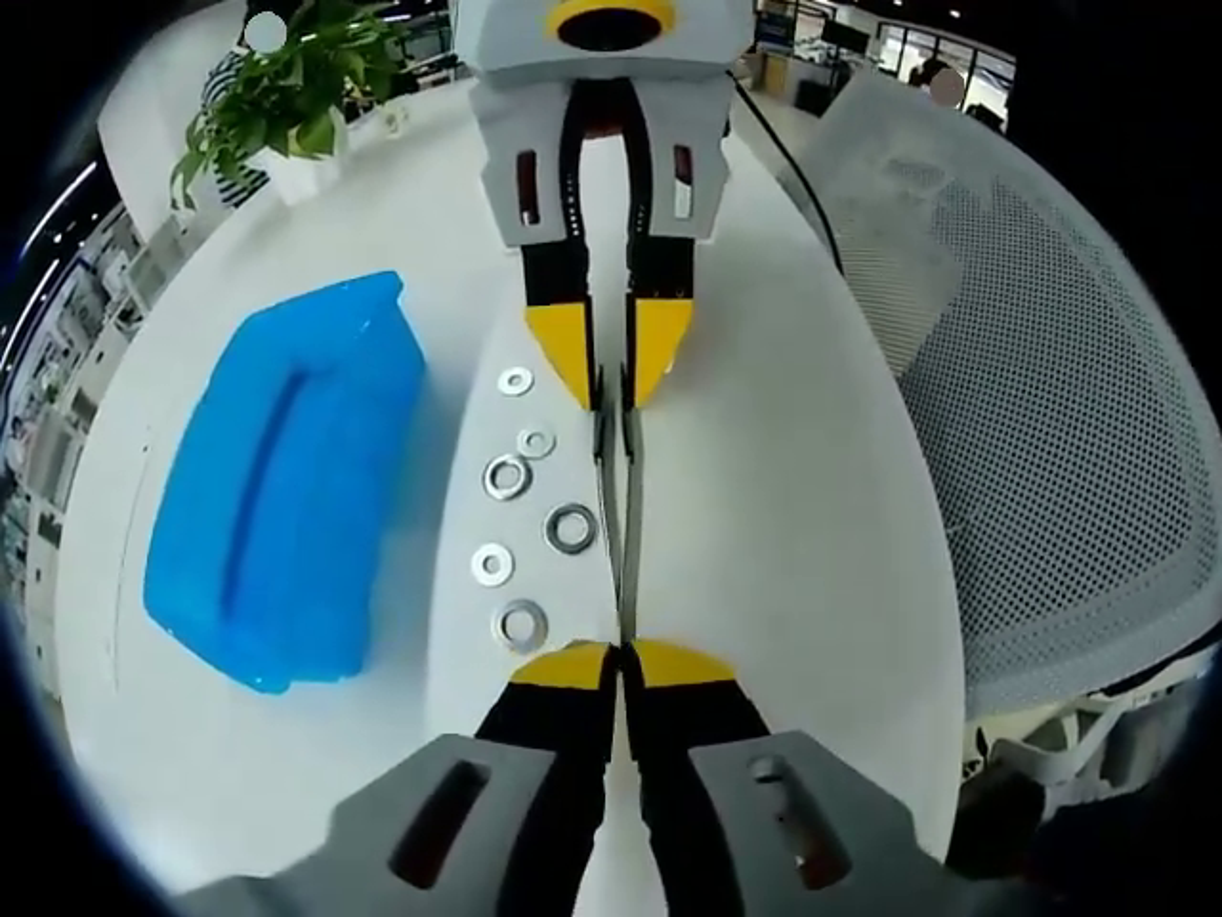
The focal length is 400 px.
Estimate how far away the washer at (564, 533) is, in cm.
14.9
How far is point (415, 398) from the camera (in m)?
0.174
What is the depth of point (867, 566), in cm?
13.2
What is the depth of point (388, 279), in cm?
14.2
